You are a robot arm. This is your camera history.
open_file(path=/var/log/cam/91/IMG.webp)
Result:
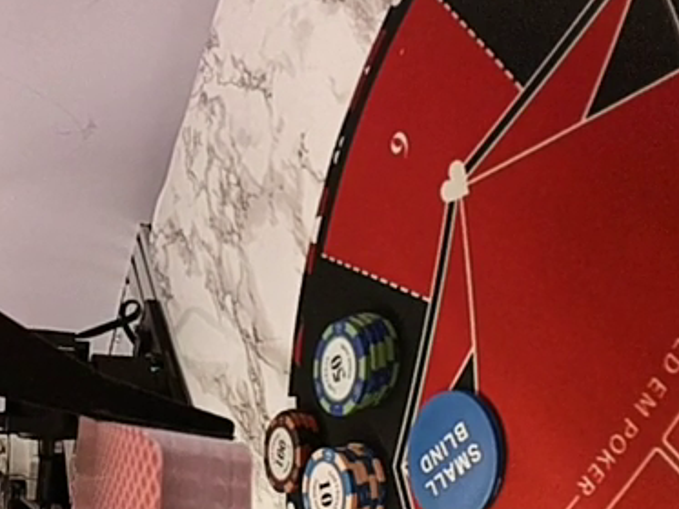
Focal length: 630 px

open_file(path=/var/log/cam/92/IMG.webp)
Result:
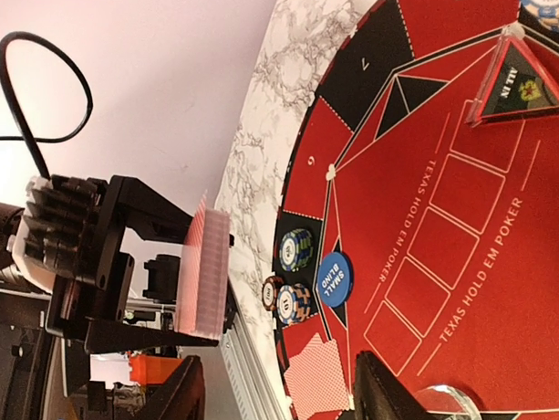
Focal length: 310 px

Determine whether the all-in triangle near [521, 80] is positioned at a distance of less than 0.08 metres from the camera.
no
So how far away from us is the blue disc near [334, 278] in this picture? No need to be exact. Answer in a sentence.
The estimated depth of the blue disc near [334, 278] from the camera is 0.27 metres.
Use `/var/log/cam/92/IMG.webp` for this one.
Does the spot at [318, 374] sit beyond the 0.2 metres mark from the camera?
yes
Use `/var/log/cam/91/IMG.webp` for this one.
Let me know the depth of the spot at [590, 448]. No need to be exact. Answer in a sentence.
The camera's distance to the spot at [590, 448] comes out to 0.17 metres.
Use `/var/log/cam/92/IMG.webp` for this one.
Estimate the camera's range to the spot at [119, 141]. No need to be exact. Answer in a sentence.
The estimated depth of the spot at [119, 141] from the camera is 0.61 metres.
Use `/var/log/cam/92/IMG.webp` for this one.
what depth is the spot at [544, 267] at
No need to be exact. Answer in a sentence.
The distance from the camera to the spot at [544, 267] is 0.11 metres.
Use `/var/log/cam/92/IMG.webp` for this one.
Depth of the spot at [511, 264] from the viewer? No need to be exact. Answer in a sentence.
Measured from the camera, the spot at [511, 264] is 0.13 metres away.
